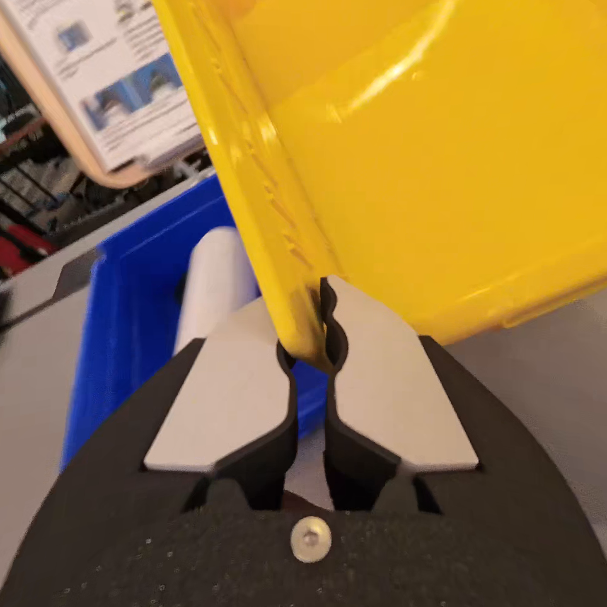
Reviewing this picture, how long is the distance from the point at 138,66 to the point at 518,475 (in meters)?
0.521

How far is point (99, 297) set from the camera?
0.346 metres

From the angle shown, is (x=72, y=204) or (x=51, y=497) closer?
(x=51, y=497)

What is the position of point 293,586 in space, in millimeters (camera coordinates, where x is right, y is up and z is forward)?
(-1, -38, 44)

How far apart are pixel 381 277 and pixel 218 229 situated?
0.235 metres

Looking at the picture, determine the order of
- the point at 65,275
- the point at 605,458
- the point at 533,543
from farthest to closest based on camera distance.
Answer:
the point at 65,275
the point at 605,458
the point at 533,543

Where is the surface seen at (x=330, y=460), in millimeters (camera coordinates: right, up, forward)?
(6, -36, 75)

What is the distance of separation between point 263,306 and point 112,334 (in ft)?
0.930

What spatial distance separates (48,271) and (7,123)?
2.122 metres

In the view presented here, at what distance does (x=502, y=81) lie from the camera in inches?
7.40

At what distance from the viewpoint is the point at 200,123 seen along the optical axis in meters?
0.117

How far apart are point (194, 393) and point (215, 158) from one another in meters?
0.077

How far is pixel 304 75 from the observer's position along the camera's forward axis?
23.1cm

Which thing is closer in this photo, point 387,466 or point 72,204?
point 387,466

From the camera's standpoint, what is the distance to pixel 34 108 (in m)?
2.004

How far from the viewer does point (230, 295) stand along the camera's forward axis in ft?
1.045

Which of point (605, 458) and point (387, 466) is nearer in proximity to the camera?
point (387, 466)

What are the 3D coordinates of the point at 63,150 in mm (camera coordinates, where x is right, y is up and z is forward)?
(-1694, 1085, 2449)

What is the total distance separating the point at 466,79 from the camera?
7.70 inches

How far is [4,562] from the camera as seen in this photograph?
12.53 inches

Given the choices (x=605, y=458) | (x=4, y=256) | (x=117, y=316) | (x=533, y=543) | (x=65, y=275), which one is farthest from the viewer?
(x=4, y=256)

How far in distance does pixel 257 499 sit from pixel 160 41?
491 millimetres

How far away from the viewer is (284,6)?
0.790 ft
